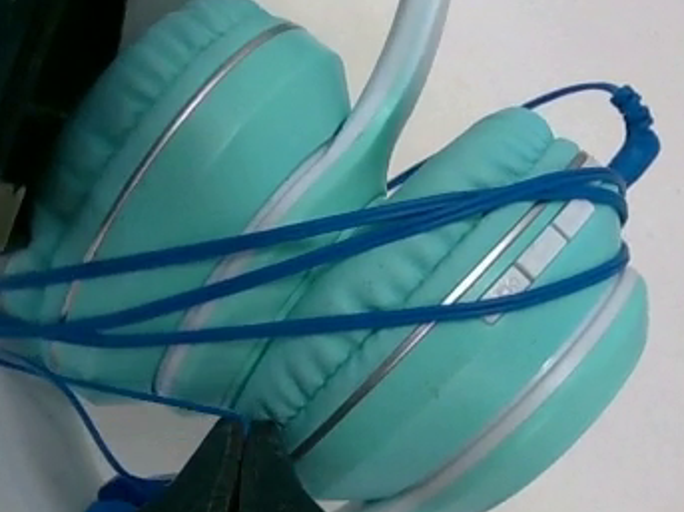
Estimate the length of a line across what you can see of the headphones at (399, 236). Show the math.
True size ≈ 10.6 cm
Endpoints: (118, 57), (625, 380)
Size in the image = √((625 - 118)² + (380 - 57)²) = 601 px
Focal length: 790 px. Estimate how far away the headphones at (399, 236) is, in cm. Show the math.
Depth = focal length × true size / size in the image = 790 × 10.6 / 601 = 13.9 cm
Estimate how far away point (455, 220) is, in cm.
13.1
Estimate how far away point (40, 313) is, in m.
0.14
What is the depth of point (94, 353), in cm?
14.2
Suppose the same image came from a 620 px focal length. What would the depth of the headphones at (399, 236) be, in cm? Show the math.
Depth = focal length × true size / size in the image = 620 × 10.6 / 601 = 10.9 cm
